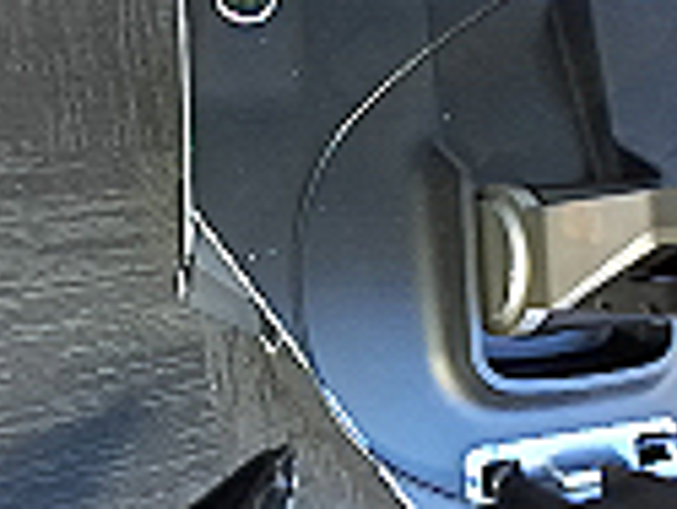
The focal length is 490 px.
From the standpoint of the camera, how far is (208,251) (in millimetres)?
398

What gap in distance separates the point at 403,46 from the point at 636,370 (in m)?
0.365

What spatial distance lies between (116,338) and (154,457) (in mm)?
167

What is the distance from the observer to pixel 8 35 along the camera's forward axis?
639 millimetres

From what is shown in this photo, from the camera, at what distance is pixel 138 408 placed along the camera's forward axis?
25.40 inches

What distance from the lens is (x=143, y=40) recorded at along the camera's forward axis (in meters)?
0.679

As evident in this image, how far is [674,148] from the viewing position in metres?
0.509

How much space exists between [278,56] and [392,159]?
134mm

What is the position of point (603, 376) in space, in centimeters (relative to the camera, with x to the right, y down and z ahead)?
(23.3, 10.7, 41.6)

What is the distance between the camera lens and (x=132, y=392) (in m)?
0.646

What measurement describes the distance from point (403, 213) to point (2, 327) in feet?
1.746

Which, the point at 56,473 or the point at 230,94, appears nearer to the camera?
the point at 230,94

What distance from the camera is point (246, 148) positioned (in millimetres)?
410

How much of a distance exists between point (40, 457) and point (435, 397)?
525 mm

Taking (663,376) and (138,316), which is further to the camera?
(138,316)

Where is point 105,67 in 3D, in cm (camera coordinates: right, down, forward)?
(-31.3, -25.1, 66.6)

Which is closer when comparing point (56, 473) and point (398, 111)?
point (398, 111)

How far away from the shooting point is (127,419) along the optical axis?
64.1 centimetres

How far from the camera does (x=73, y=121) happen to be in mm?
654

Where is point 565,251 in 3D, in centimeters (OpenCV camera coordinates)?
(15.2, -0.2, 31.9)

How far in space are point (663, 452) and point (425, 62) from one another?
43.2 centimetres
